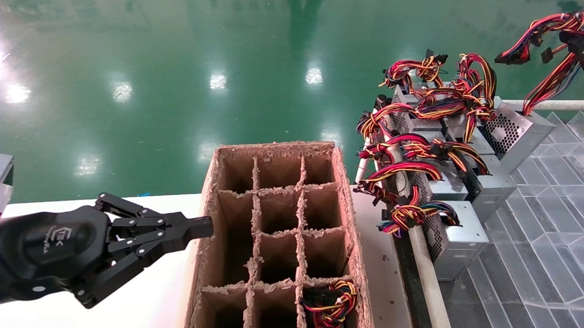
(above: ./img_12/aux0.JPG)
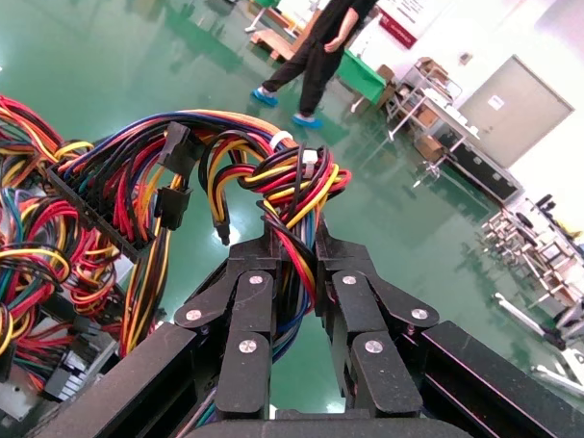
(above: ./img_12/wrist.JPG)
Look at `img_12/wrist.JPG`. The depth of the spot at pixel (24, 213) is 214 mm.
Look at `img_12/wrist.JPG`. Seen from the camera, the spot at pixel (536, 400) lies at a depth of 79 mm.
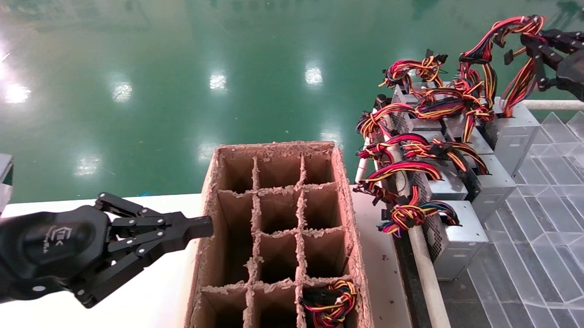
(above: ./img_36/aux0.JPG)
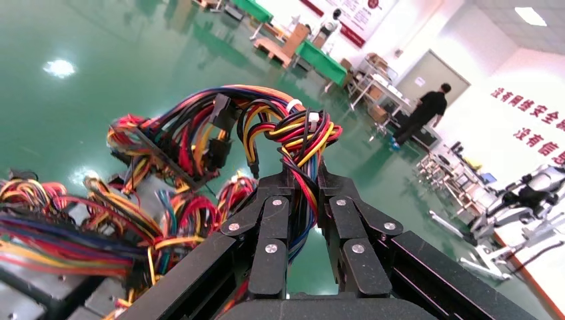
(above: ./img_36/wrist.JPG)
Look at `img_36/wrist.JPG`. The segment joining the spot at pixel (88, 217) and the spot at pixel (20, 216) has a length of 63 mm.
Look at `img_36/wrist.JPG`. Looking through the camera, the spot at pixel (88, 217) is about 248 mm away.
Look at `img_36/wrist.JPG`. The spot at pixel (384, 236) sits 97 mm from the camera.
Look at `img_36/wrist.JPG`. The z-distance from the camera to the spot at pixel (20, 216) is 186 mm.
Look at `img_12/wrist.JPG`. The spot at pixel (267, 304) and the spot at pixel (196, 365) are 21 mm apart.
